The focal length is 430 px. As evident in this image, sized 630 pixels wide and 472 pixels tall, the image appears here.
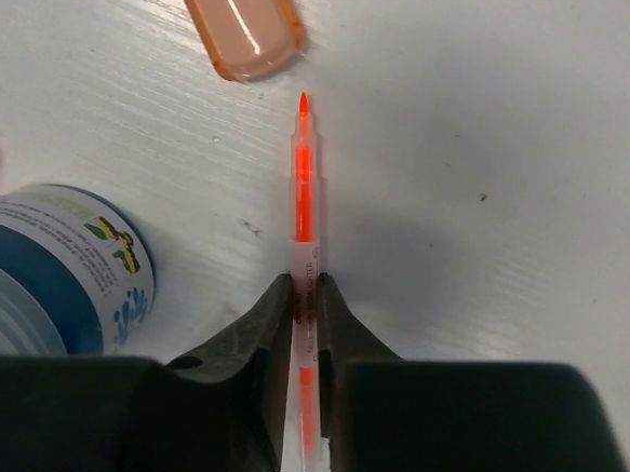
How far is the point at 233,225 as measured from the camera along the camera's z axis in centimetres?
14.4

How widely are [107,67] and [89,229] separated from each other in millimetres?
50

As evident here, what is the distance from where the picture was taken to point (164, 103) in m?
0.131

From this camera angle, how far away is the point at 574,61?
12.2 cm

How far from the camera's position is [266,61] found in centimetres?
11.4

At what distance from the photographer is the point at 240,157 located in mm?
136

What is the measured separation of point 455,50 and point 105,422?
127 mm

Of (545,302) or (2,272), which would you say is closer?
(2,272)

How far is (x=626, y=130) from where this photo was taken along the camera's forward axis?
12.8cm

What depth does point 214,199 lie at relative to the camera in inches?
5.56

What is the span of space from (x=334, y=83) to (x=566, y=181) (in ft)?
0.265

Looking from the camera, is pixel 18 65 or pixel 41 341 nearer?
pixel 41 341

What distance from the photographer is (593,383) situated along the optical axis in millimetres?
160

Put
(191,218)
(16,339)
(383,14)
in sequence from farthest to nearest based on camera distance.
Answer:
(191,218)
(383,14)
(16,339)

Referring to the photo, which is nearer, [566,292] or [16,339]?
[16,339]

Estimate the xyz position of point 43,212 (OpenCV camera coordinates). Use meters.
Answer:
(-0.077, -0.007, 0.120)

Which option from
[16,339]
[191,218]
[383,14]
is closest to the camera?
[16,339]

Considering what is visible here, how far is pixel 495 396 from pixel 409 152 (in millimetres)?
109

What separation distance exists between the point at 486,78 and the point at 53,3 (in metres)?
0.129

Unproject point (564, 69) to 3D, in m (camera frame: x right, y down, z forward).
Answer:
(0.074, -0.049, 0.122)

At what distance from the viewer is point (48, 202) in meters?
0.125

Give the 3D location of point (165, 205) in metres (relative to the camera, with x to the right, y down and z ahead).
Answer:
(-0.050, -0.010, 0.143)
